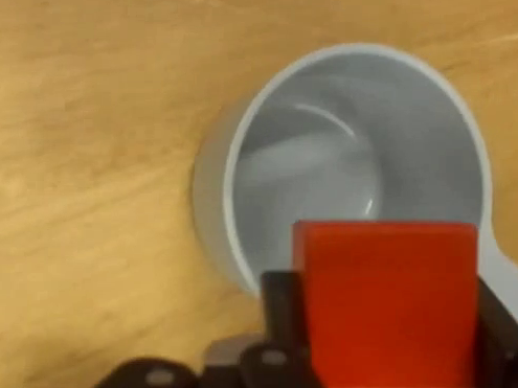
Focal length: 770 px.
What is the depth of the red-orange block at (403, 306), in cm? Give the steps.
Actual size ≈ 3.4 cm
Edges: (306, 306), (476, 306)
Size in pixels = 476 − 306 = 170 px
Depth = focal length × actual size / size in pixels = 770 × 3.4 / 170 = 15.4 cm
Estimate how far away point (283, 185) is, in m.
0.27
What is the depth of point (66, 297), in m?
0.25
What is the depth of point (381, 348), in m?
0.15
